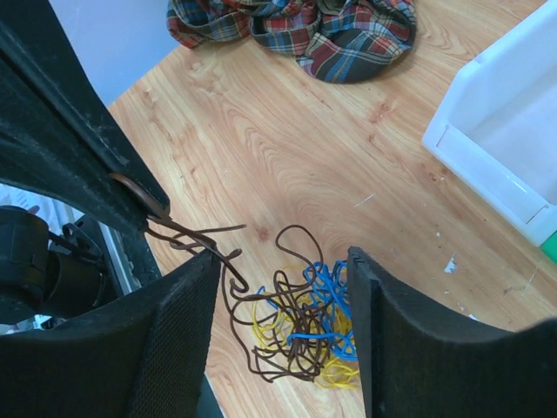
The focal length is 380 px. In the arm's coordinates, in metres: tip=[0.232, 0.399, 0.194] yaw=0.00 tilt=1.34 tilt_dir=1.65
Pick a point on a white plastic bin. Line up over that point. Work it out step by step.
White plastic bin: at (555, 111)
Going straight down, the gripper lands at: (368, 324)
Error right in the image ≈ 0.174 m
Error up in the image ≈ 0.161 m
Image right, in the arm's axes = (cos(yaw), sin(yaw)) = (cos(0.00), sin(0.00)) = (1.000, 0.000)
Image up, in the arm's axes = (-sin(yaw), cos(yaw)) = (0.000, 1.000)
Move = error right × image right + error up × image up = 0.174 × (1.000, 0.000) + 0.161 × (0.000, 1.000) = (0.174, 0.161) m
Target = tip + move = (0.232, 0.399) + (0.174, 0.161) = (0.406, 0.560) m
Distance to move = √(0.174² + 0.161²) = 0.237 m
Lined up already (within 0.02 m)? 0.237 ≥ 0.02, so no
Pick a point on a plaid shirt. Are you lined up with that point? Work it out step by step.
Plaid shirt: at (345, 37)
Going straight down, the gripper lands at: (368, 324)
Error right in the image ≈ 0.004 m
Error up in the image ≈ 0.300 m
Image right, in the arm's axes = (cos(yaw), sin(yaw)) = (cos(0.00), sin(0.00)) = (1.000, 0.000)
Image up, in the arm's axes = (-sin(yaw), cos(yaw)) = (0.000, 1.000)
Move = error right × image right + error up × image up = 0.004 × (1.000, 0.000) + 0.300 × (0.000, 1.000) = (0.004, 0.300) m
Target = tip + move = (0.232, 0.399) + (0.004, 0.300) = (0.236, 0.699) m
Distance to move = √(0.004² + 0.300²) = 0.300 m
Lined up (within 0.02 m)? 0.300 ≥ 0.02, so no
